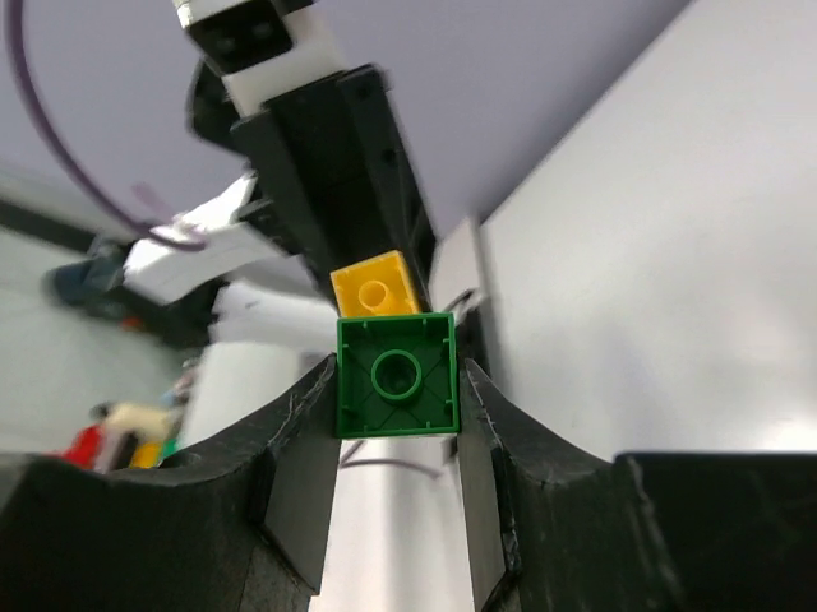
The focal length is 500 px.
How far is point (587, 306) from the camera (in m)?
0.547
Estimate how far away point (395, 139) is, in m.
0.243
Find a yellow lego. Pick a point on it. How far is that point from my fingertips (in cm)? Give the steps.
Where the fingertips would meet: at (400, 365), depth ≈ 14.9 cm
Yellow lego: at (373, 287), depth ≈ 21.8 cm
Ahead = object depth - fingertip depth = 21.8 - 14.9 = 6.9 cm
Right of the fingertips ≈ -1.4 cm
Down from the fingertips ≈ -2.5 cm
Total distance = √(ahead² + right² + down²) = √(6.9² + (-1.4)² + (-2.5)²) = 7.5 cm
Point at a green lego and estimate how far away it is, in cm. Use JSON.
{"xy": [396, 360], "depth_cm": 13.5}
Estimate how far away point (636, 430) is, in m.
0.441
